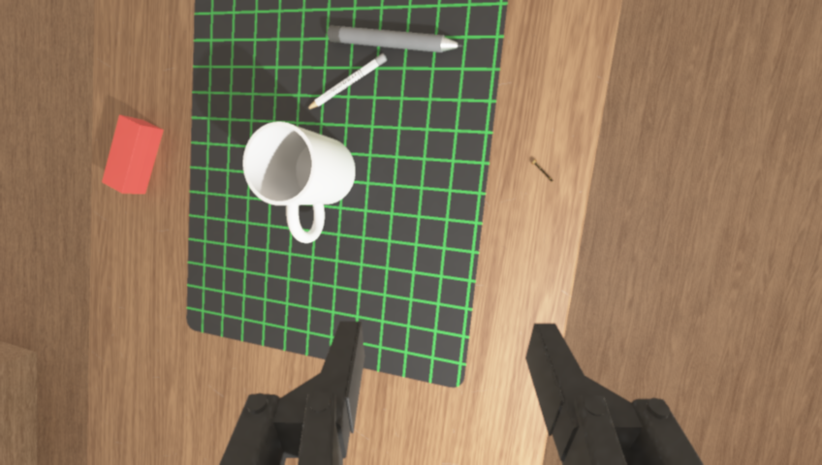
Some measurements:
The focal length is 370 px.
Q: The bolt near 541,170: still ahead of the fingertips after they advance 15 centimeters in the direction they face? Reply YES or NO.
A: YES.
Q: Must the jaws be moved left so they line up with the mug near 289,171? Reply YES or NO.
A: YES.
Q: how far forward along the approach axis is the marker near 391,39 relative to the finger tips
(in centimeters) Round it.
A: 32
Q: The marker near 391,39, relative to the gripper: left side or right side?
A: left
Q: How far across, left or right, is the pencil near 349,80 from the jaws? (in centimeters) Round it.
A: left: 8
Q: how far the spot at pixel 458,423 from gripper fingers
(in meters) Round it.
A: 0.31
